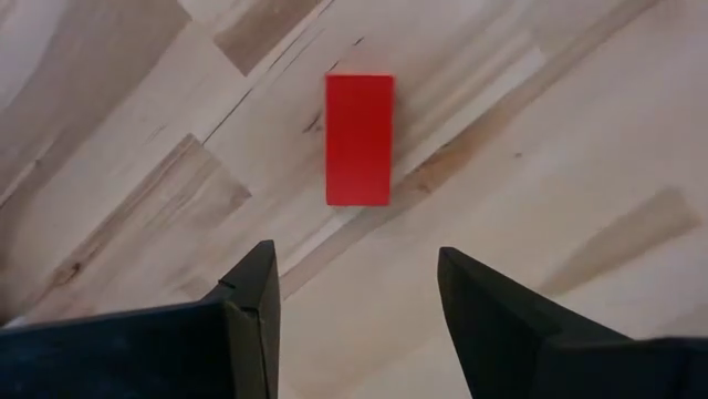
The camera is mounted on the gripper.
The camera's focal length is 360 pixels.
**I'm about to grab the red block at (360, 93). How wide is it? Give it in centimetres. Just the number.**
3.1

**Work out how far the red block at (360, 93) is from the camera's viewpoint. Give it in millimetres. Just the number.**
162

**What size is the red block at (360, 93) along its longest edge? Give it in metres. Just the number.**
0.061

